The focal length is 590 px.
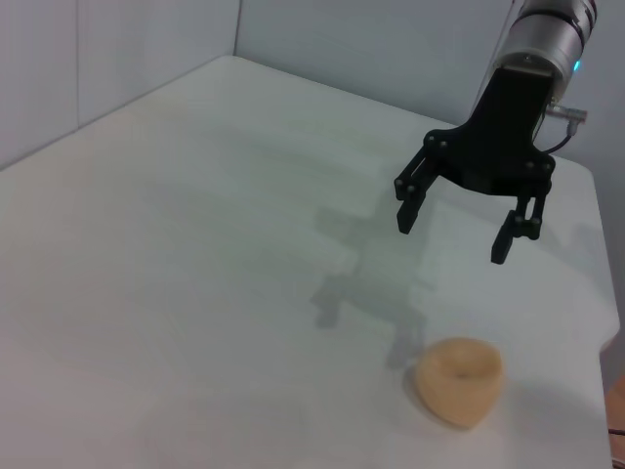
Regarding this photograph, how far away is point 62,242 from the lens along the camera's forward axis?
0.477m

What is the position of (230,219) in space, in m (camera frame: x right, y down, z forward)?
(-0.070, -0.016, 0.553)

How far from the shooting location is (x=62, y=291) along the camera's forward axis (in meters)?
0.433

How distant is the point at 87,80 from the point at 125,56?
73 mm

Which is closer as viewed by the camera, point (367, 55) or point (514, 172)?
point (514, 172)

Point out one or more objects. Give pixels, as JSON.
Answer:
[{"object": "pastry", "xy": [460, 380]}]

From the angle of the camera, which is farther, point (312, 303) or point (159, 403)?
point (312, 303)

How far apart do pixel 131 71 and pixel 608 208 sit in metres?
0.699

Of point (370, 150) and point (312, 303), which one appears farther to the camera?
point (370, 150)

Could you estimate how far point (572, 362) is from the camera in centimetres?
49.1

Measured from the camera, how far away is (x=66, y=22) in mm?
575

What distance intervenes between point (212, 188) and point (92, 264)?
0.535ft

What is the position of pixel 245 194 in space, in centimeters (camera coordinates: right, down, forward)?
(-6.0, -4.2, 59.4)

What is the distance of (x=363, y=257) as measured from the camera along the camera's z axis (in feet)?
1.795

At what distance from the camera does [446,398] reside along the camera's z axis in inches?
16.12

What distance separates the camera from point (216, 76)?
84.2 cm

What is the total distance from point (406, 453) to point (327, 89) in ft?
2.063

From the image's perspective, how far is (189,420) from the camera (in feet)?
1.204
